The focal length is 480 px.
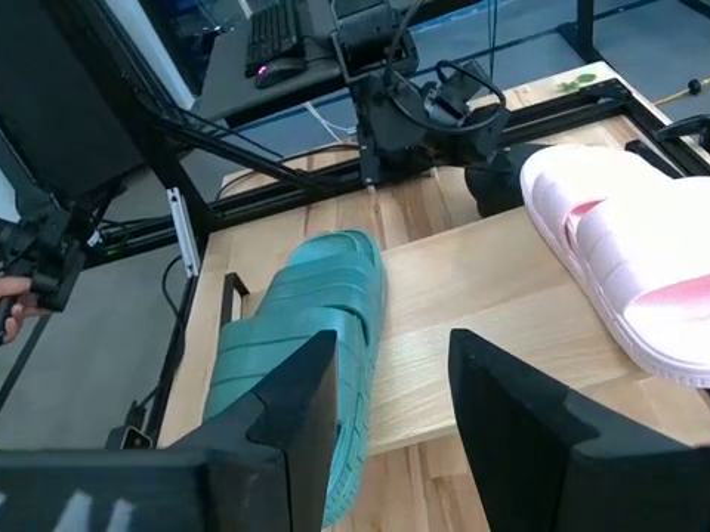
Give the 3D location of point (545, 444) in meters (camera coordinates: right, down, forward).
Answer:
(0.026, 0.024, 0.065)

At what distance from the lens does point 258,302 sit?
1.520ft

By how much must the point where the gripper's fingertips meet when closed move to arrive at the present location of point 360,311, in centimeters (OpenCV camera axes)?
(-0.7, 1.4, 24.7)

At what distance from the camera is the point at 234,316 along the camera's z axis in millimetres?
448

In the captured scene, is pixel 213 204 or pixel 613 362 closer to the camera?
pixel 613 362

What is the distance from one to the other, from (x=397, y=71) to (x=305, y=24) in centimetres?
93.6

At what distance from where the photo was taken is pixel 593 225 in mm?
319

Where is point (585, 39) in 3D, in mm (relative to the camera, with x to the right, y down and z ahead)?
(1347, -1330, 2801)

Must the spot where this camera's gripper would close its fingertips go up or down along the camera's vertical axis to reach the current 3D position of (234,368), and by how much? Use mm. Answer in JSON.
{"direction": "down", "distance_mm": 49}

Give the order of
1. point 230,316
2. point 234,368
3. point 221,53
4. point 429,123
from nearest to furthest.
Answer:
1. point 234,368
2. point 230,316
3. point 429,123
4. point 221,53

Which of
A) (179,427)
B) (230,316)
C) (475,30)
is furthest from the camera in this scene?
(475,30)

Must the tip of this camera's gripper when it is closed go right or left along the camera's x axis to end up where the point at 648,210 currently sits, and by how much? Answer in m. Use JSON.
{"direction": "right", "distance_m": 0.175}

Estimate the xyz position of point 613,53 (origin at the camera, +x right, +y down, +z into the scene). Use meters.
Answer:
(1.443, -1.187, 2.674)

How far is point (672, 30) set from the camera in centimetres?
265.7

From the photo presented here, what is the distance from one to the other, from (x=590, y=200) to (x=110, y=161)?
323.7 cm

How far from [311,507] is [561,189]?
374mm

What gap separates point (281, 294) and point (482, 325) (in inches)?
6.56

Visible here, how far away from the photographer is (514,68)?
2892mm

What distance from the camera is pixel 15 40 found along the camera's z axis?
2545mm

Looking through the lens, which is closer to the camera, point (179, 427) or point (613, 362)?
point (613, 362)

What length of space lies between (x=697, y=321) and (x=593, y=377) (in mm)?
81

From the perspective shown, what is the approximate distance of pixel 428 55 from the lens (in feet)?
10.661

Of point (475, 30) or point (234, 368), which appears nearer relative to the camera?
point (234, 368)

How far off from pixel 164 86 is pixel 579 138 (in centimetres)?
337.3

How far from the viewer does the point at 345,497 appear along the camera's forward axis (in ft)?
0.972

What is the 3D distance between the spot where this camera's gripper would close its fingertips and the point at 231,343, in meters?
0.248

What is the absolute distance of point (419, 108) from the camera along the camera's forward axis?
525 mm
